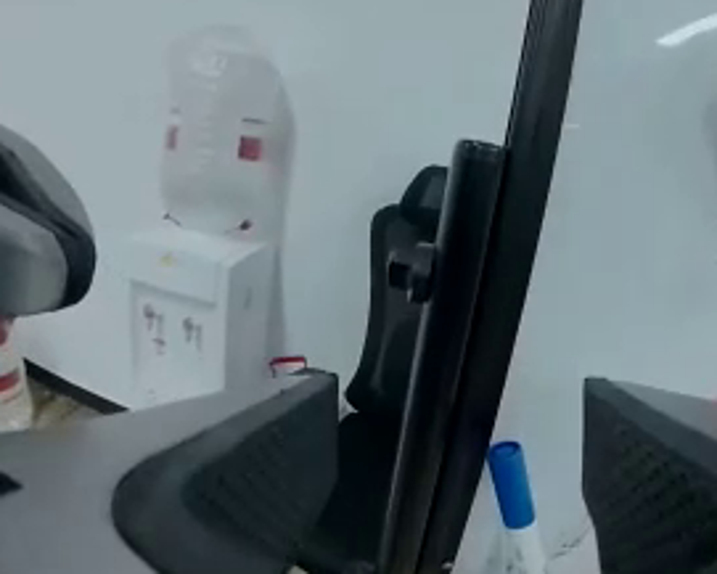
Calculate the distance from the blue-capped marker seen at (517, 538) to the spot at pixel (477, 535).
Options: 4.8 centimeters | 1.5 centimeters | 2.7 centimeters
2.7 centimeters
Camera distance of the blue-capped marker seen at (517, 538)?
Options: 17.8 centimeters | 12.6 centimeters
17.8 centimeters
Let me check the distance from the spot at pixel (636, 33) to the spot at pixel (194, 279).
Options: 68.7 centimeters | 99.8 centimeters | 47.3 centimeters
99.8 centimeters
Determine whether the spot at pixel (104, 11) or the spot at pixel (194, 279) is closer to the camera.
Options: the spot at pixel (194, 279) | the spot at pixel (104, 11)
the spot at pixel (194, 279)
